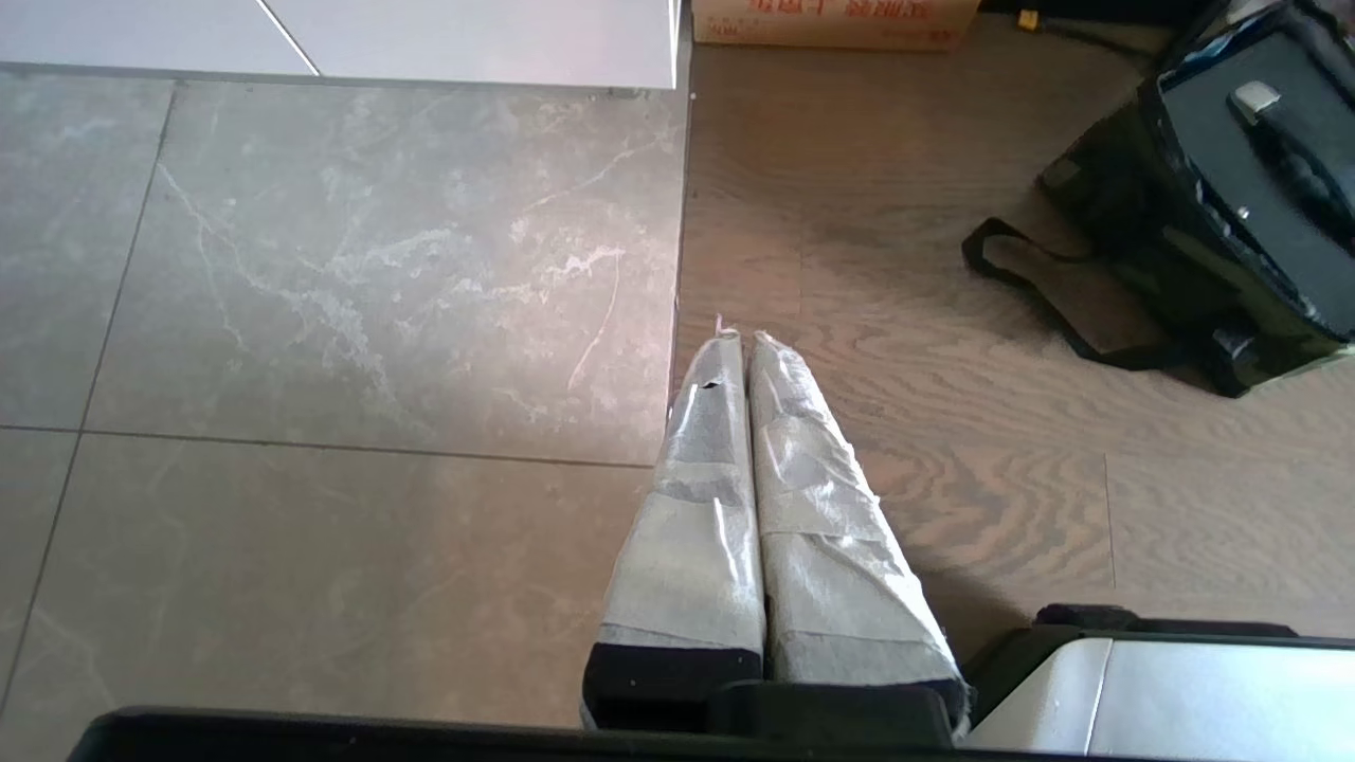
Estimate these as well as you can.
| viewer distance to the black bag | 58.2 centimetres |
